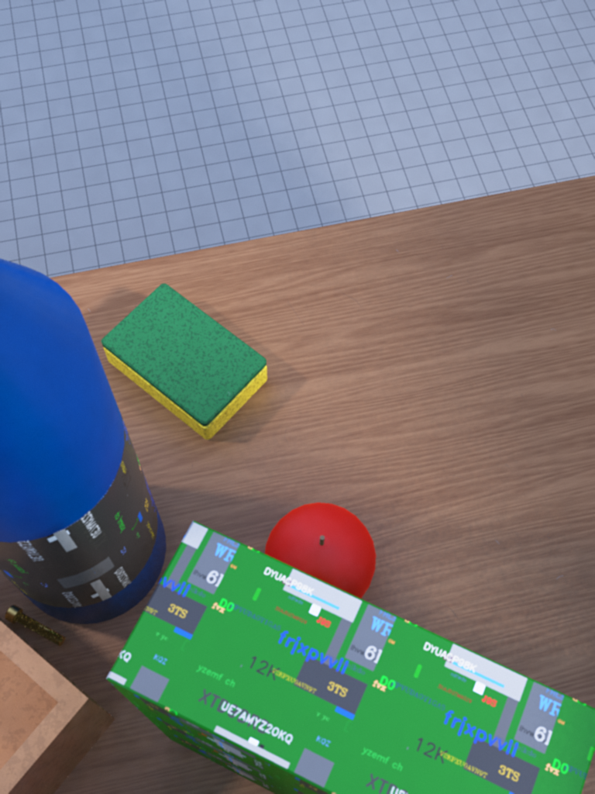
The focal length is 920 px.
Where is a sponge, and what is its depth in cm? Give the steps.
Position in the image: (185, 360)
Endpoints: (129, 314), (242, 404)
Apparent size = √((242 - 129)² + (404 - 314)²) = 144 px
Physical size ≈ 9.2 cm
Distance from the camera = focal length · physical size / apparent size = 920 · 9.2 / 144 = 58.8 cm
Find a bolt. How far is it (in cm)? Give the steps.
Position in the image: (32, 625)
Endpoints: (7, 610), (64, 639)
Apparent size = √((64 - 7)² + (639 - 610)²) = 64 px
Physical size ≈ 3.7 cm
Distance from the camera = focal length · physical size / apparent size = 920 · 3.7 / 64 = 53.2 cm
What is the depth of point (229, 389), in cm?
56.0
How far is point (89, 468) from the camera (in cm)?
36.5
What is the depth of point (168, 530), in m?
0.548
